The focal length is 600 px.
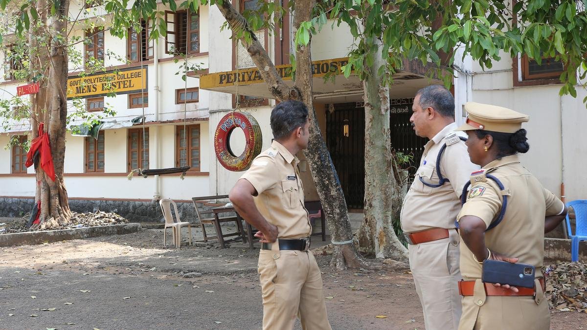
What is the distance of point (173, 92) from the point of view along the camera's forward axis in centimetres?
1719

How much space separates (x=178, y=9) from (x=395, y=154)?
31.2 ft

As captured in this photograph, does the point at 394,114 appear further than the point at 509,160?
Yes

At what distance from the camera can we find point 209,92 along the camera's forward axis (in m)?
15.6

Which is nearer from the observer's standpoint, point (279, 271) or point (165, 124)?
point (279, 271)

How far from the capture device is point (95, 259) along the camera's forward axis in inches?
399

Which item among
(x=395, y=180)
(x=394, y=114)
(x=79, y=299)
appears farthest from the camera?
(x=394, y=114)

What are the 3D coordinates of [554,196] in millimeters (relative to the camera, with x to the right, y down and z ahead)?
(1231, 150, 2838)

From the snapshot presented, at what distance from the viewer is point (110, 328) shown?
18.1 ft

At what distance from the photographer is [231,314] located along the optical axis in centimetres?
603

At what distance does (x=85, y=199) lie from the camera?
756 inches

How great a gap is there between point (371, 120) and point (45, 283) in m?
4.95

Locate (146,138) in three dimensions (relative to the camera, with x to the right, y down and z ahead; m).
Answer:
(-4.42, -0.79, 18.11)

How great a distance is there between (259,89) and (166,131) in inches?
250

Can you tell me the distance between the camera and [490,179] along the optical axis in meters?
2.58

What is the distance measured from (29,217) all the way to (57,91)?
10.0ft

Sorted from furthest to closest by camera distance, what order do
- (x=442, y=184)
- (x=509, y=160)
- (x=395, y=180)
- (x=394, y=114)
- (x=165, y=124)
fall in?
1. (x=165, y=124)
2. (x=394, y=114)
3. (x=395, y=180)
4. (x=442, y=184)
5. (x=509, y=160)

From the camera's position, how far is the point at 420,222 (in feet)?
11.0

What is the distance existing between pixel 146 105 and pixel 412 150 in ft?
28.0

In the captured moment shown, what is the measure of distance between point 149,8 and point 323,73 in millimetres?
3550

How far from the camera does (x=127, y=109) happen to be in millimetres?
18203

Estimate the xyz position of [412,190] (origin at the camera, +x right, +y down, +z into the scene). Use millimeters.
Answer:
(680, 149, 3451)

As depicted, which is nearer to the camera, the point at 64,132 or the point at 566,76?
the point at 566,76
